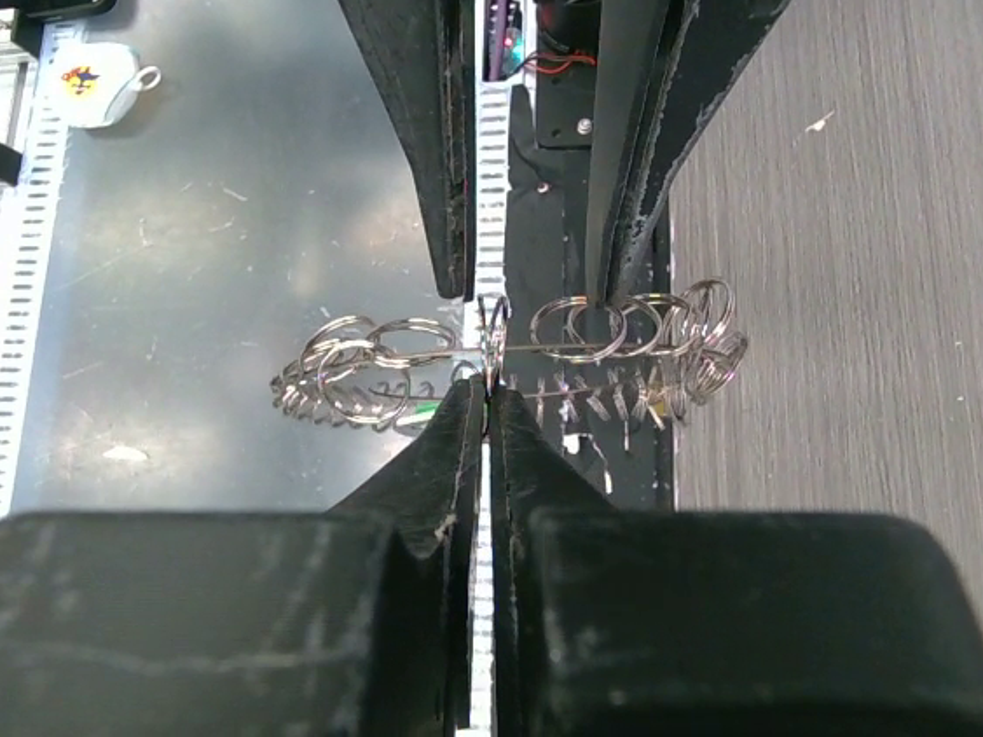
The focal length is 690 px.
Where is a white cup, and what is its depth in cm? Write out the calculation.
Position in the image: (98, 81)
Endpoints: (59, 112), (130, 48)
Apparent span = √((130 − 59)² + (112 − 48)²) = 96 px
Real span ≈ 7.4 cm
Depth = focal length × real span / apparent span = 690 × 7.4 / 96 = 53.2 cm
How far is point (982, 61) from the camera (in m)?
0.454
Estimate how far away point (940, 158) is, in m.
0.444
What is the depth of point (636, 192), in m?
0.125
